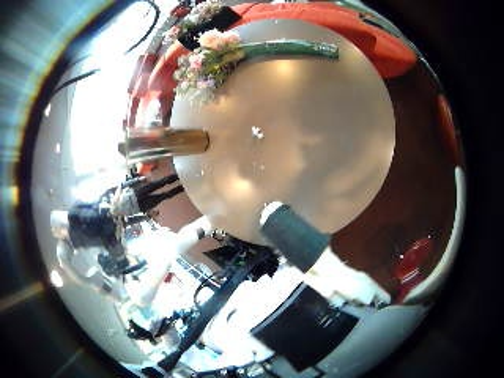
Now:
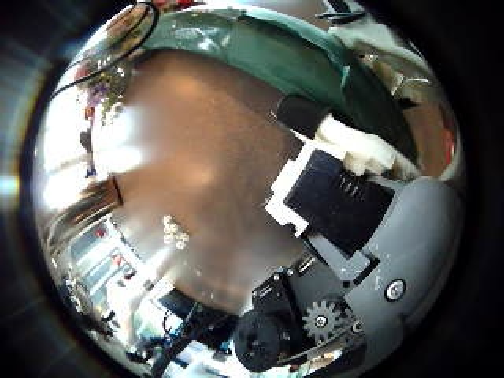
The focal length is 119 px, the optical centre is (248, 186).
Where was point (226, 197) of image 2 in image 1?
[281, 109]
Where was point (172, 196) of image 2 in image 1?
[259, 117]
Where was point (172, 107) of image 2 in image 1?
[261, 88]
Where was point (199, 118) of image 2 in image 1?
[271, 90]
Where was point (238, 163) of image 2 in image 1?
[284, 98]
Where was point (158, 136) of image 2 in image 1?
[254, 97]
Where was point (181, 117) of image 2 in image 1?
[265, 91]
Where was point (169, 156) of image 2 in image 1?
[260, 103]
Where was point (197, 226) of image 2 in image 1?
[270, 126]
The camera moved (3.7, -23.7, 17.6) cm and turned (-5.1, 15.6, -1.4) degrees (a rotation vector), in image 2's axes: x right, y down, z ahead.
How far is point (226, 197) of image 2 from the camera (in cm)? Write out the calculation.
In image 1: (281, 109)
Lens distortion: too large to triangulate
Estimated depth ≈ 9.7 cm
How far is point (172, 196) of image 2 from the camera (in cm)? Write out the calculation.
In image 1: (259, 117)
Lens distortion: too large to triangulate
Estimated depth ≈ 11.7 cm
